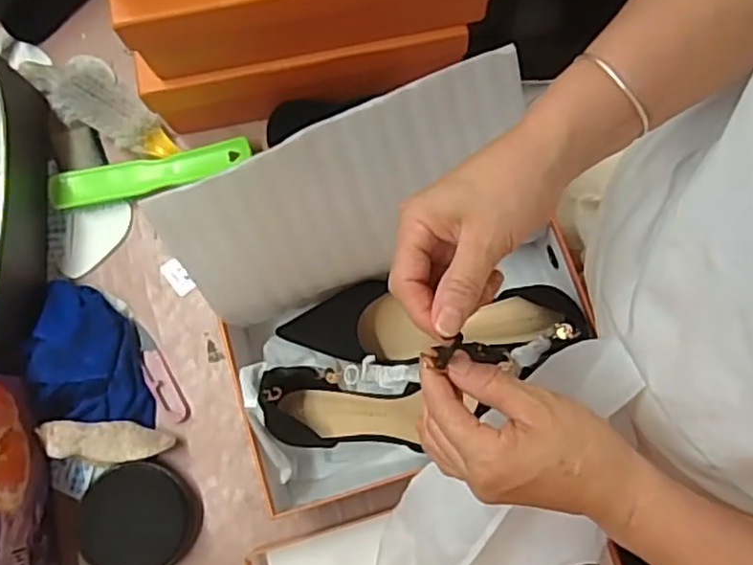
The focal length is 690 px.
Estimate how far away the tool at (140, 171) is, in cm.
64.7
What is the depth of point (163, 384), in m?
0.622
